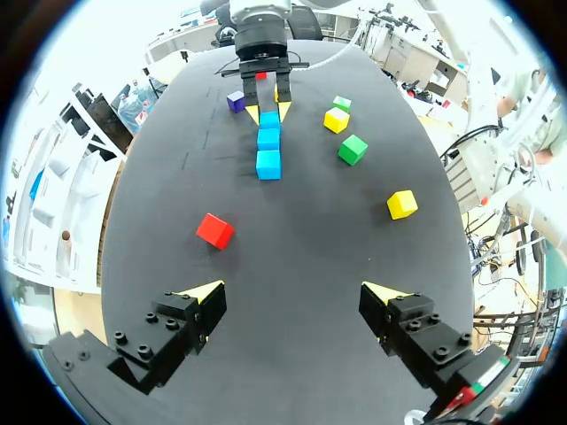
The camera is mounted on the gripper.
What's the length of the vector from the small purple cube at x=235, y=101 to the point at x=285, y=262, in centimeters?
approximately 29.1 cm

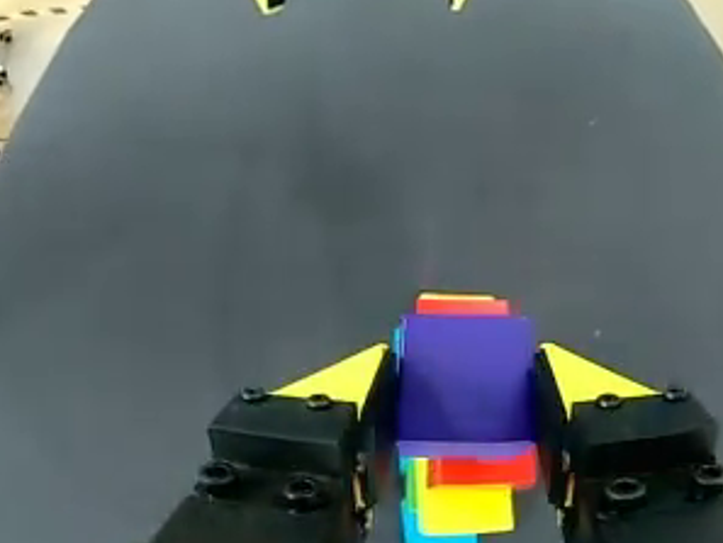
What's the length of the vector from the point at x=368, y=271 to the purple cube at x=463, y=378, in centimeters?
approximately 20.0 cm

